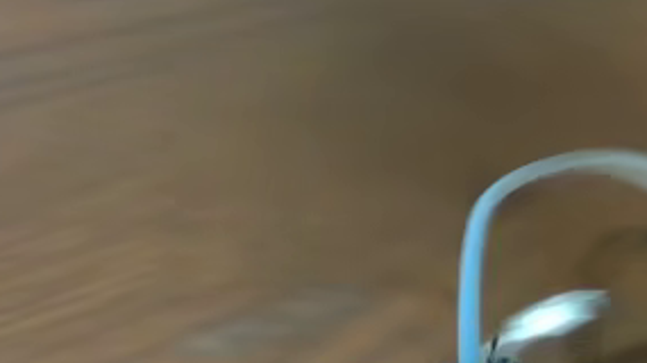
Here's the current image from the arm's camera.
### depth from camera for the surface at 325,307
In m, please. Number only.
0.353

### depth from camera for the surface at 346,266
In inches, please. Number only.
14.1

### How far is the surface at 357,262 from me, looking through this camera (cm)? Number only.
35.9

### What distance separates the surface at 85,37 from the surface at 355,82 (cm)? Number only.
14.8

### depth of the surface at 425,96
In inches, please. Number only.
15.1

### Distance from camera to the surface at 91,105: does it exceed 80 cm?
no

